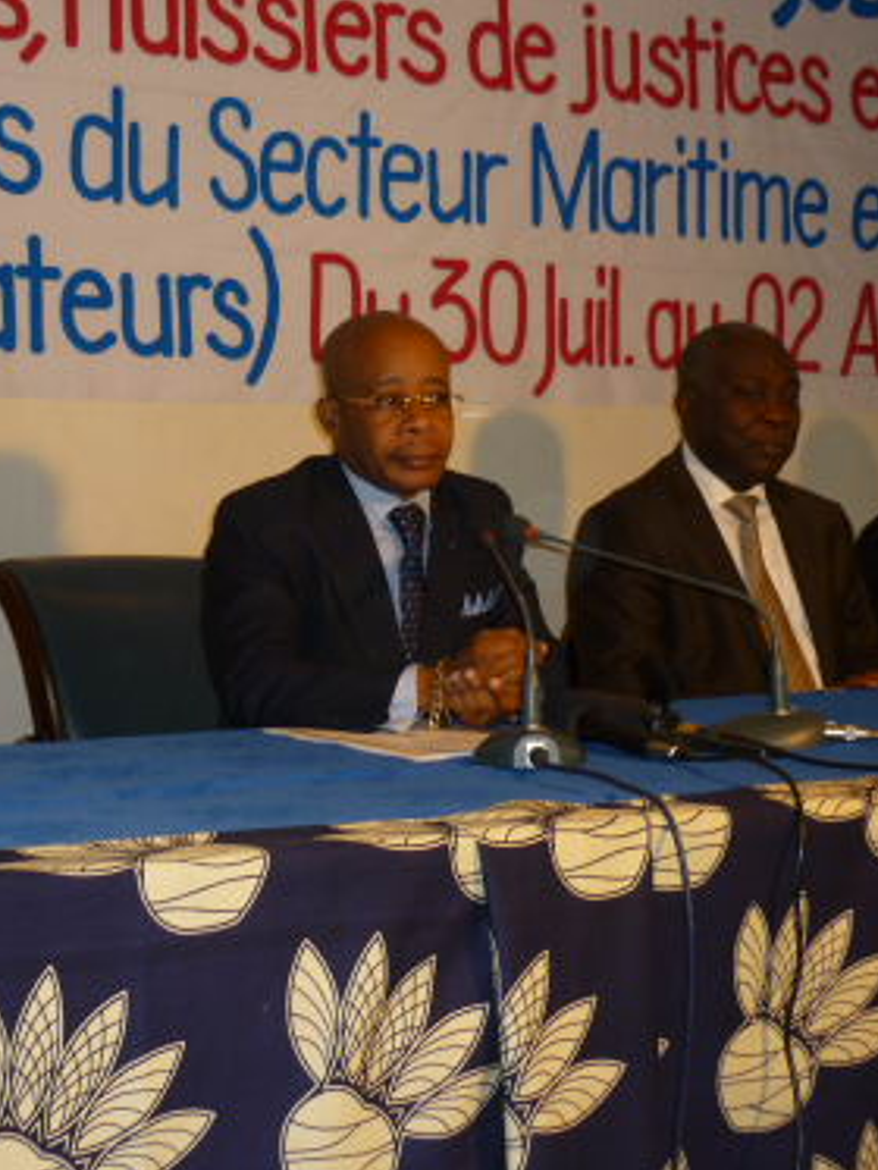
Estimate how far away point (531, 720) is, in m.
2.185
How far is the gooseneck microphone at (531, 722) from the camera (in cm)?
224.5
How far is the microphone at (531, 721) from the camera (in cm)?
224.5
